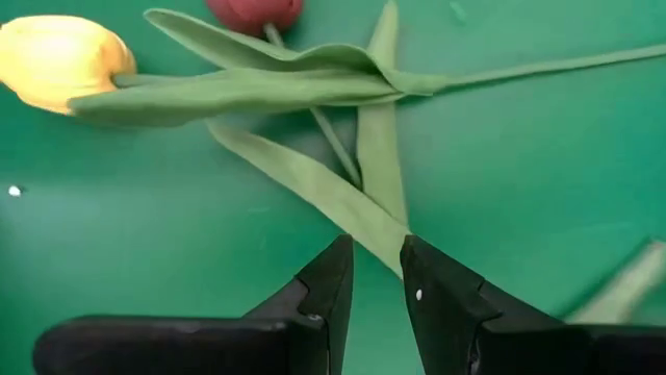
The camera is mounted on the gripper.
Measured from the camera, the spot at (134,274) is 0.133 m away.
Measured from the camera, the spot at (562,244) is 0.142 m away.
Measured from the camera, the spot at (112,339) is 0.035 m away.
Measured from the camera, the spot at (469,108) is 0.138 m away.
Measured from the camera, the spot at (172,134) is 0.133 m away.
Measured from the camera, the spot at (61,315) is 0.131 m away.
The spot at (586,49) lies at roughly 0.139 m from the camera.
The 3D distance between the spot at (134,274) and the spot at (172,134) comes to 0.057 m.
